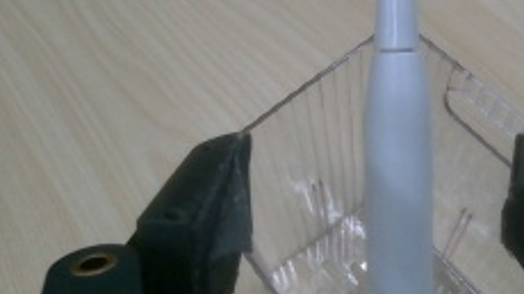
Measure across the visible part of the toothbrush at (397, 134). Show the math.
Actual size ≈ 2.2 cm
Edges: (365, 134), (431, 134)
Apparent size = 431 - 365 = 66 px
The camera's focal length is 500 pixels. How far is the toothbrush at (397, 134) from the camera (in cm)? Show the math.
Distance = focal length * actual size / apparent size = 500 * 2.2 / 66 = 16.7 cm
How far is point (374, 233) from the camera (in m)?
0.168
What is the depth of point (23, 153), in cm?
28.8
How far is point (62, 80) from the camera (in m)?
0.316
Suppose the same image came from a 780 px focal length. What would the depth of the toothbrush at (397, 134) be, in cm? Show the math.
Distance = focal length * actual size / apparent size = 780 * 2.2 / 66 = 26.0 cm
